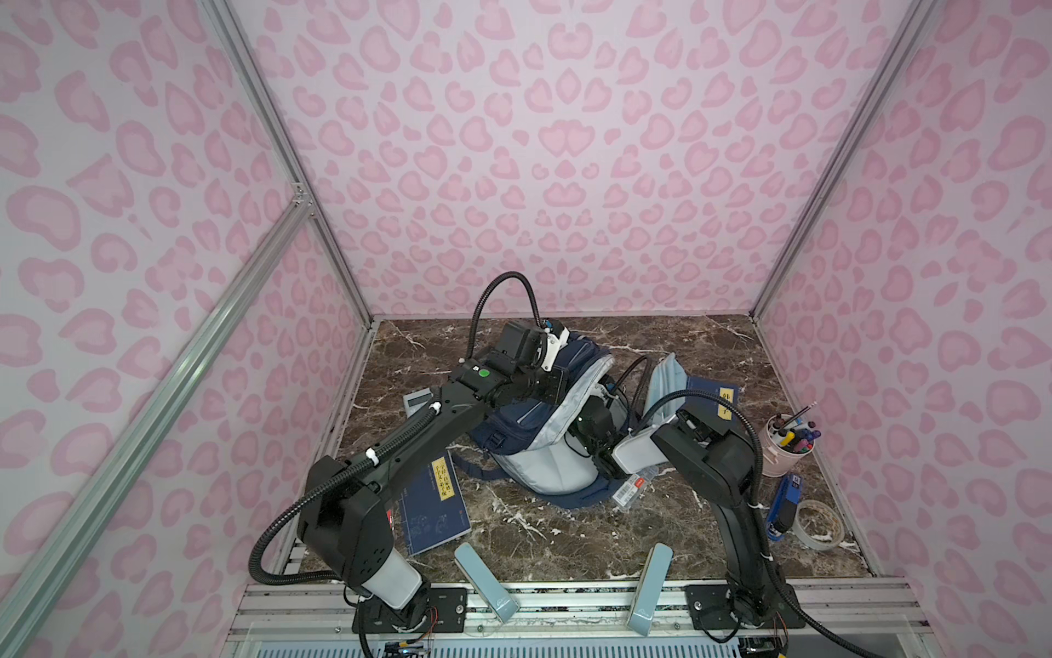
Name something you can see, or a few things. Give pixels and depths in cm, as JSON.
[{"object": "aluminium base rail", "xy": [577, 607], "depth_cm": 76.5}, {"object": "roll of clear tape", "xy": [819, 525], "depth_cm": 84.4}]
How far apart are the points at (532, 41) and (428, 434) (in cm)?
73.4
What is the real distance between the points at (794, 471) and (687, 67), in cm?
87.9
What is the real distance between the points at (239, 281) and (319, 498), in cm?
52.3
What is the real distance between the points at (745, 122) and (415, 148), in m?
0.706
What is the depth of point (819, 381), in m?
1.014
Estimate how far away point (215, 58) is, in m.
0.710
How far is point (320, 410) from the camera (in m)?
1.055
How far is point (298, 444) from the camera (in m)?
0.956
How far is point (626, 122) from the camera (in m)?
0.870
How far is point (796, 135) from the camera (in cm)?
87.5
